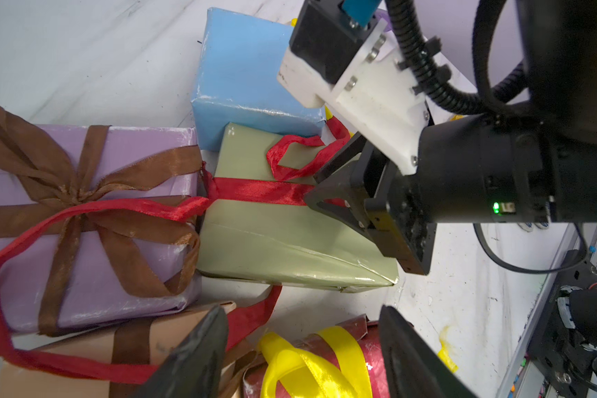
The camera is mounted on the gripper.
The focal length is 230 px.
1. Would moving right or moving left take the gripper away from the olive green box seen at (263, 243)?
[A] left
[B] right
B
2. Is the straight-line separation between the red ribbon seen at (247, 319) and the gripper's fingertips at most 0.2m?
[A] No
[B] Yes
B
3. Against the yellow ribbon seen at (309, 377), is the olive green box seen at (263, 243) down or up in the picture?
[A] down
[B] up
B
